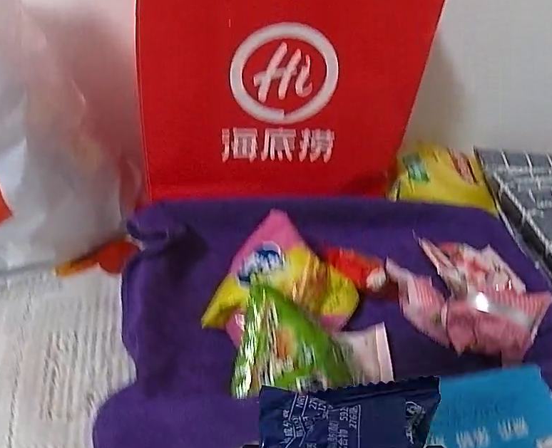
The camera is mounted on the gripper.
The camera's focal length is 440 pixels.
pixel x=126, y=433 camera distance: 22 cm
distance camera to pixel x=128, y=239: 40 cm
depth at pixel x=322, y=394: 11 cm
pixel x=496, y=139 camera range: 53 cm
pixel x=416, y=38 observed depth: 32 cm
